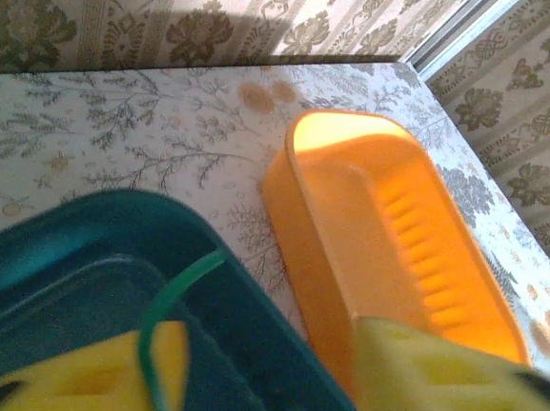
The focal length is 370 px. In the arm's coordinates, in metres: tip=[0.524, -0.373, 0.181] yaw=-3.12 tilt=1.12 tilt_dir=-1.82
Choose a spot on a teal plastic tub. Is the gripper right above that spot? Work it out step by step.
Teal plastic tub: pixel (69, 280)
Where the gripper would land: (141, 400)
Gap right in the image ≈ -0.052 m
Gap up in the image ≈ 0.055 m
Image right, in the arm's axes = (cos(yaw), sin(yaw)) = (cos(-3.12), sin(-3.12)) = (-1.000, -0.022)
Image up, in the arm's axes = (-sin(yaw), cos(yaw)) = (0.022, -1.000)
Move = gap right × image right + gap up × image up = -0.052 × (-1.000, -0.022) + 0.055 × (0.022, -1.000) = (0.053, -0.054) m
New position = tip + move = (0.524, -0.373) + (0.053, -0.054) = (0.577, -0.427) m
Distance to move = √(0.053² + (-0.054)²) = 0.076 m
Lined up (within 0.02 m)? 0.076 ≥ 0.02, so no
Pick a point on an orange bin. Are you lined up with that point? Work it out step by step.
Orange bin: pixel (376, 240)
Where the gripper would land: (141, 400)
Gap right in the image ≈ 0.192 m
Gap up in the image ≈ 0.141 m
Image right, in the arm's axes = (cos(yaw), sin(yaw)) = (cos(-3.12), sin(-3.12)) = (-1.000, -0.022)
Image up, in the arm's axes = (-sin(yaw), cos(yaw)) = (0.022, -1.000)
Move = gap right × image right + gap up × image up = 0.192 × (-1.000, -0.022) + 0.141 × (0.022, -1.000) = (-0.189, -0.145) m
New position = tip + move = (0.524, -0.373) + (-0.189, -0.145) = (0.335, -0.518) m
Distance to move = √((-0.189)² + (-0.145)²) = 0.238 m
Lined up (within 0.02 m)? 0.238 ≥ 0.02, so no
